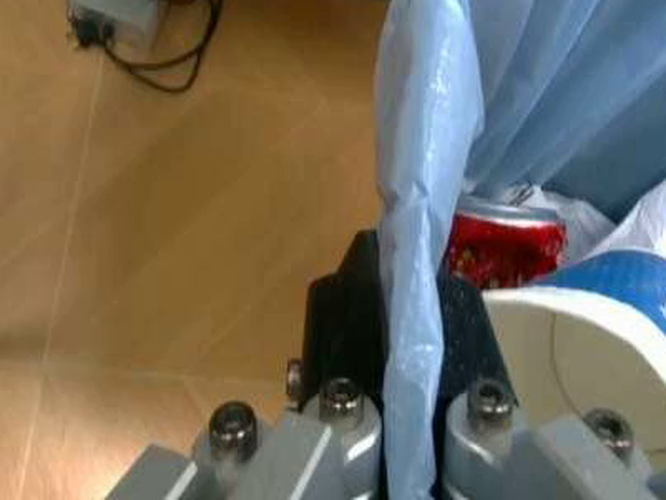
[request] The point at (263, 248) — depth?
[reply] About 35in
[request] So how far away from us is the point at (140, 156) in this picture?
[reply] About 35in
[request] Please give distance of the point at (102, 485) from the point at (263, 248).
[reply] About 14in
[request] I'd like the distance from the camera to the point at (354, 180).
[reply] About 37in
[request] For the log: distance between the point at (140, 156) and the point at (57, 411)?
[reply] About 13in
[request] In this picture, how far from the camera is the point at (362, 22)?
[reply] About 41in
